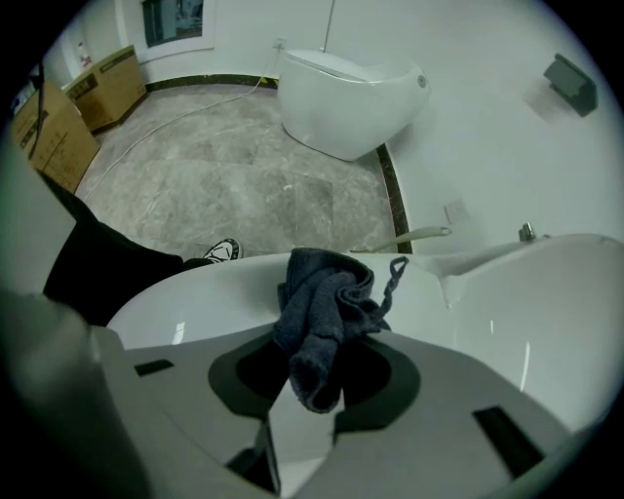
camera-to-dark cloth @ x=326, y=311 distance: 0.080 m
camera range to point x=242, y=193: 0.556 m
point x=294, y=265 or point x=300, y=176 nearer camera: point x=294, y=265
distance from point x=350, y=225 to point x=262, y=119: 0.847 m
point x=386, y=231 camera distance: 0.752 m
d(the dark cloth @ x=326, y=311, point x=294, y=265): 0.036 m
